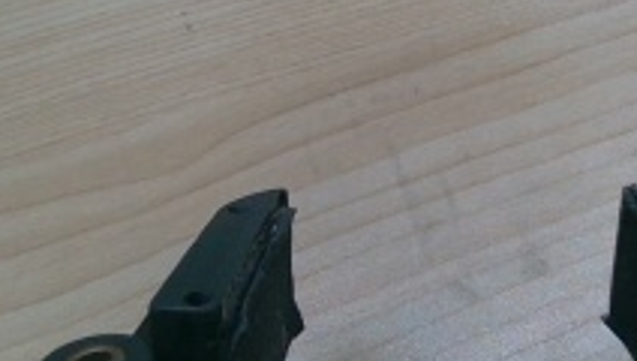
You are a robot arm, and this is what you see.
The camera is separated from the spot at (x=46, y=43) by 194 mm.
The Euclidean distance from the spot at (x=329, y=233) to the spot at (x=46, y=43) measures 104 mm.
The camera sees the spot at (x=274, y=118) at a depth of 166 mm.
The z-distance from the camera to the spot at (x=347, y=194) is 152 mm.
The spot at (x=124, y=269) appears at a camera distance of 153 mm.
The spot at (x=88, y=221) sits 161 mm from the camera.
